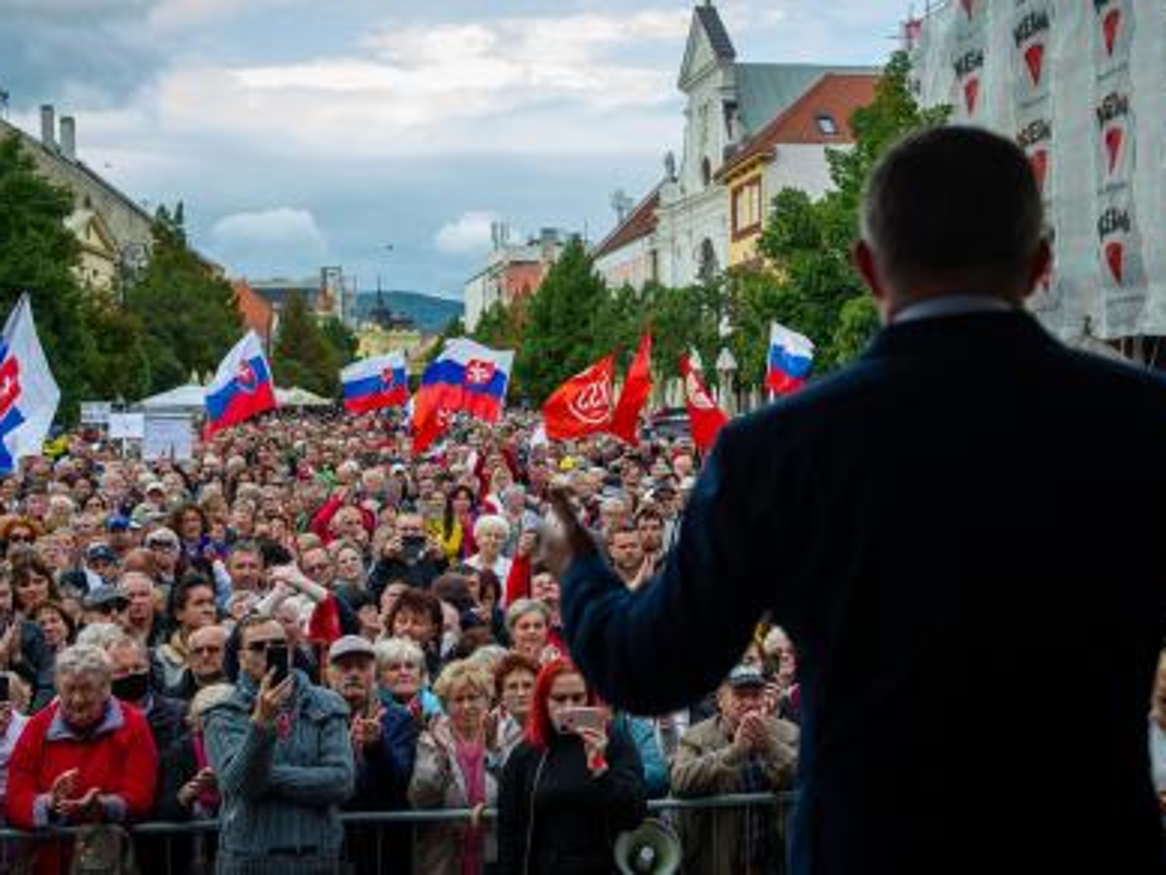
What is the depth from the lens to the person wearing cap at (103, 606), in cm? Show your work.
Edge pixels: (83, 603), (129, 603)
Actual size across the view ≈ 22.6 cm
Size in the image = 129 − 83 = 46 px
Focal length ≈ 2240 px
Depth = focal length × actual size ÷ size in the image = 2240 × 22.6 ÷ 46 = 1100.5 cm
